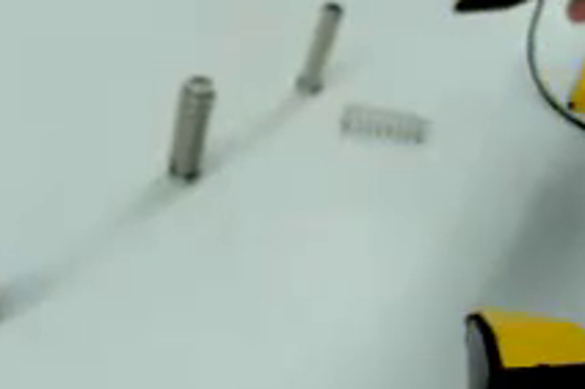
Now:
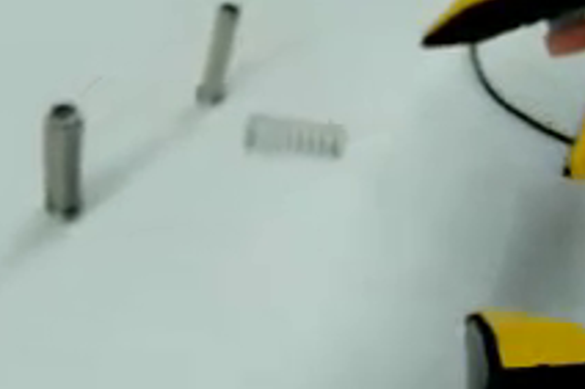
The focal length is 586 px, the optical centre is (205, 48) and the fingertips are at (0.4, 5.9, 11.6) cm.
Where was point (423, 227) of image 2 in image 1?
[496, 211]
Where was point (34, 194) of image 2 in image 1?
[153, 163]
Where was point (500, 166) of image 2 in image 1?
[564, 165]
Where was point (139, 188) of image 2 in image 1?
[245, 166]
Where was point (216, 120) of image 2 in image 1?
[315, 107]
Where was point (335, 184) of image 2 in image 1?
[417, 170]
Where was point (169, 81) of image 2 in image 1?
[270, 72]
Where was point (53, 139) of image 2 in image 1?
[186, 107]
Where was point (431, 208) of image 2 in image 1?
[503, 195]
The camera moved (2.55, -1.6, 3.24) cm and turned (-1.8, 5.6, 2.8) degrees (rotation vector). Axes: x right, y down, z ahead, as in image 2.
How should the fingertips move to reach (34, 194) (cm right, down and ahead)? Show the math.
Same point in image 1: (153, 163)
Lens distortion: too large to triangulate
Depth ≈ 25.0 cm
Right of the camera ≈ -7.7 cm
Down from the camera ≈ 6.6 cm
From the fingertips = (right, down, depth) - fingertips = (-7.7, 6.6, 25.0) - (0.4, 5.9, 11.6) = (-8.1, 0.7, 13.4) cm
Between the fingers? no
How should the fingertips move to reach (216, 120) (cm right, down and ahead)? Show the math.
Same point in image 1: (315, 107)
Lens distortion: small
With the camera's turn undone = (315, 107) rotated by (1.8, -5.6, -2.8) degrees = (259, 84)
Parallax in x = 259 - 216 = 43 px
Pixels from centre = 259 - 205 = 54 px
Depth = (focal length * move right - pixels from centre * move ahead) / parallax = (586 * 2.55 - 54 * 3.24) / 43 = (1494.3 - 174.96) / 43 = 1319.34 / 43 = 30.7 cm
Right of the camera = (x - centre x) * depth / focal length = (216 - 205) * 30.7 / 586 = 0.6 cm
Down from the camera = (y - centre y) * depth / focal length = (120 - 48) * 30.7 / 586 = 3.8 cm
From the fingertips = (right, down, depth) - fingertips = (0.6, 3.8, 30.7) - (0.4, 5.9, 11.6) = (0.2, -2.1, 19.1) cm
Between the fingers? no
